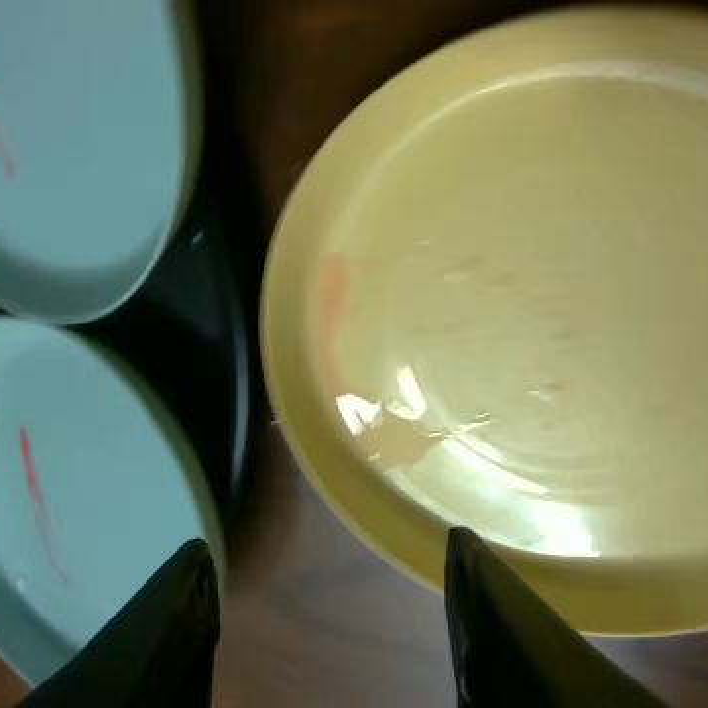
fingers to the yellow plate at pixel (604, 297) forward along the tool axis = 0.103 metres
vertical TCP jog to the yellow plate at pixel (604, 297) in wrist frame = 0.009 metres up
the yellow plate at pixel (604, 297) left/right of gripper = right
